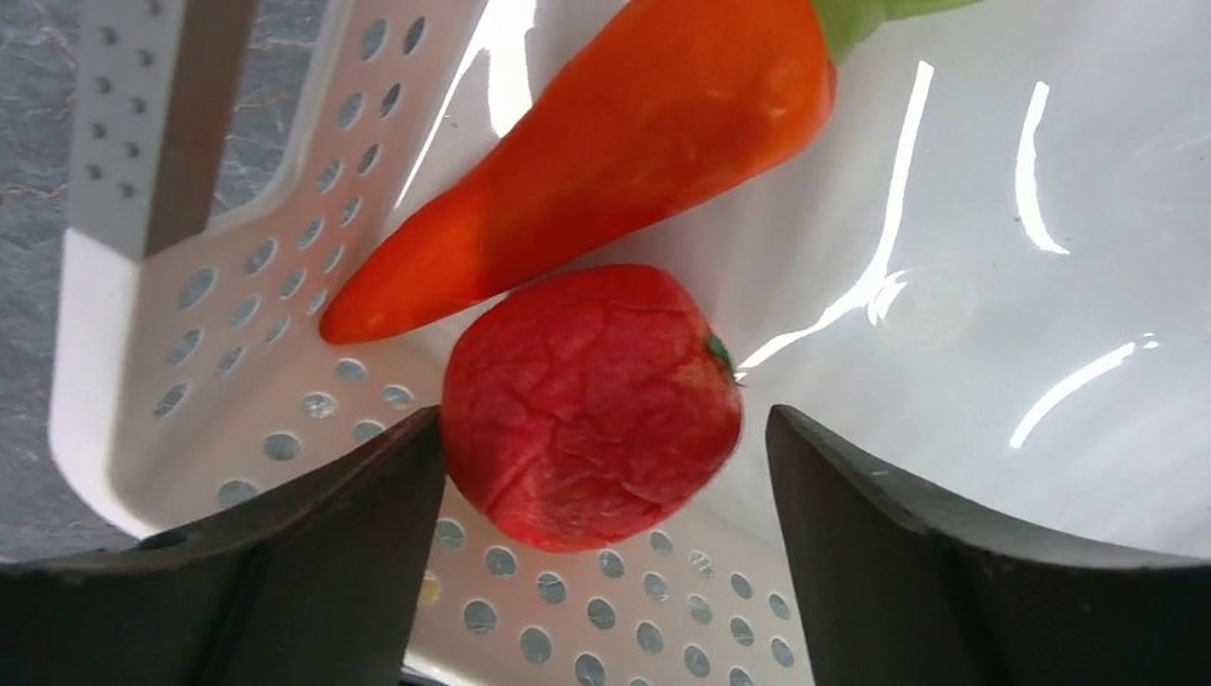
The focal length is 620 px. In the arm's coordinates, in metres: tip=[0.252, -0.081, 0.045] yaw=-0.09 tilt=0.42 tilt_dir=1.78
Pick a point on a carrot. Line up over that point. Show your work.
Carrot: pixel (687, 100)
Going straight down, the gripper lands at: (607, 421)
Offset right in the picture ≈ 0.015 m
Offset up in the picture ≈ 0.074 m
Picture right, in the arm's axes = (cos(yaw), sin(yaw)) = (cos(-0.09), sin(-0.09)) = (0.996, -0.090)
Picture up, in the arm's axes = (-sin(yaw), cos(yaw)) = (0.090, 0.996)
Move = offset right · picture right + offset up · picture up = 0.015 · (0.996, -0.090) + 0.074 · (0.090, 0.996) = (0.022, 0.072) m
Goal = tip + move = (0.252, -0.081) + (0.022, 0.072) = (0.274, -0.009) m
Distance to move = √(0.022² + 0.072²) = 0.075 m
Lined up before moving (within 0.02 m)? 0.075 ≥ 0.02, so no
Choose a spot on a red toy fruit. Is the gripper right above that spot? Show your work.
Red toy fruit: pixel (590, 403)
Going straight down, the gripper lands at: (607, 421)
Offset right in the picture ≈ 0.000 m
Offset up in the picture ≈ 0.022 m
Picture right, in the arm's axes = (cos(yaw), sin(yaw)) = (cos(-0.09), sin(-0.09)) = (0.996, -0.090)
Picture up, in the arm's axes = (-sin(yaw), cos(yaw)) = (0.090, 0.996)
Move = offset right · picture right + offset up · picture up = 0.000 · (0.996, -0.090) + 0.022 · (0.090, 0.996) = (0.002, 0.022) m
Goal = tip + move = (0.252, -0.081) + (0.002, 0.022) = (0.254, -0.059) m
Distance to move = √(0.002² + 0.022²) = 0.022 m
Lined up (within 0.02 m)? 0.022 ≥ 0.02, so no
